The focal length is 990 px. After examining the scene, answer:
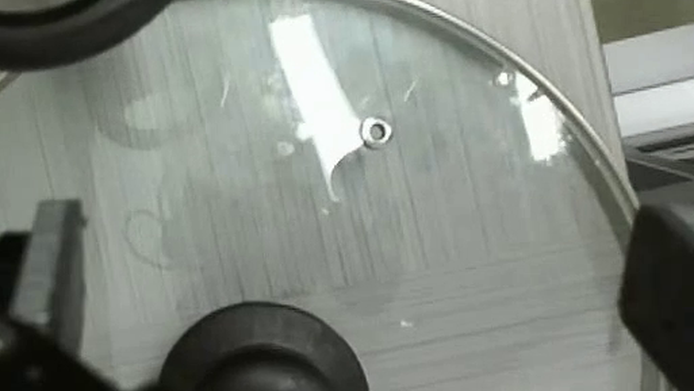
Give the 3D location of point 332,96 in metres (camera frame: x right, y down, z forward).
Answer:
(-0.005, -0.030, 0.305)

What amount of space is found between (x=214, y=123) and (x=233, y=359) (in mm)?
75

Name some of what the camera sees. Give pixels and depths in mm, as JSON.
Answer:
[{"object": "lid", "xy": [474, 273], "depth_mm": 319}]

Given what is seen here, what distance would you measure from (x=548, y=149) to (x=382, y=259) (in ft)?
0.20

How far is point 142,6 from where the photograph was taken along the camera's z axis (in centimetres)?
19.8

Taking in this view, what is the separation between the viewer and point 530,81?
311 millimetres

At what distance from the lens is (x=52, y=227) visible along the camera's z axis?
0.456 feet

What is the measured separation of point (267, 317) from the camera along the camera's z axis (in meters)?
0.28

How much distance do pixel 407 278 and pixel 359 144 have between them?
0.04 metres

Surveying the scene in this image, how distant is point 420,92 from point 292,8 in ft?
0.15

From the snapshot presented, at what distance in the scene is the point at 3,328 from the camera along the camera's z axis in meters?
0.11

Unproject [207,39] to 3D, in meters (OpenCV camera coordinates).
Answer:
(-0.042, -0.048, 0.299)

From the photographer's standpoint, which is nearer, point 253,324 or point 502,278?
point 253,324

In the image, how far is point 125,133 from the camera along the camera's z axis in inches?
11.84

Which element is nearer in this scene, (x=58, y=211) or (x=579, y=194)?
(x=58, y=211)

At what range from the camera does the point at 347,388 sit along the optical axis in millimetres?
276

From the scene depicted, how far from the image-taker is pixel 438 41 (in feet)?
1.00

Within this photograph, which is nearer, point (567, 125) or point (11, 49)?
point (11, 49)
